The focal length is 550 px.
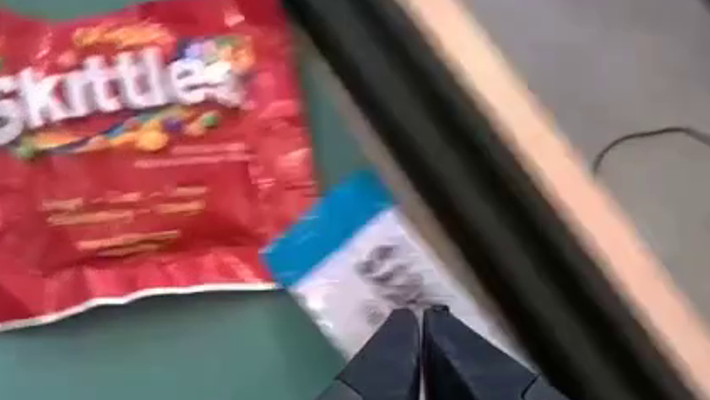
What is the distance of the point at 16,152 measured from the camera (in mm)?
128

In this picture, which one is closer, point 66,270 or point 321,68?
point 66,270

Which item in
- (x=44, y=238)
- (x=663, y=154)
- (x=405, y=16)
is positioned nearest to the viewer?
(x=44, y=238)

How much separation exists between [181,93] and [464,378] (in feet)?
0.32

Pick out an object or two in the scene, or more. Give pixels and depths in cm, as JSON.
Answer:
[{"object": "blue-and-white candy", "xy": [356, 265], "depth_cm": 12.5}]

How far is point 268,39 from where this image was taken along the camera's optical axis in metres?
0.15

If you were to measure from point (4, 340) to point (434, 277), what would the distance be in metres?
0.10

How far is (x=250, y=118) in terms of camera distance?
0.14 meters

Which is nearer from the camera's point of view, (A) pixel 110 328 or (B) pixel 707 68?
(A) pixel 110 328

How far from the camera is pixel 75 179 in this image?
125 millimetres

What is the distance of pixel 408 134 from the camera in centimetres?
14.0

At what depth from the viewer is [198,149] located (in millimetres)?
132

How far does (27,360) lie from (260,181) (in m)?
0.07

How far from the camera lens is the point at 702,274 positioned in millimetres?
762

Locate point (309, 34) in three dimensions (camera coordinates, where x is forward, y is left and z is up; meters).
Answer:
(0.152, 0.012, 0.045)

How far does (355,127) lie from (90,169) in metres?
0.06

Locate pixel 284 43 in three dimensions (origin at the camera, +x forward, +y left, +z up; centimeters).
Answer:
(14.6, 1.8, 4.1)

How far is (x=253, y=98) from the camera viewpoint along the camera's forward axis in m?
0.14
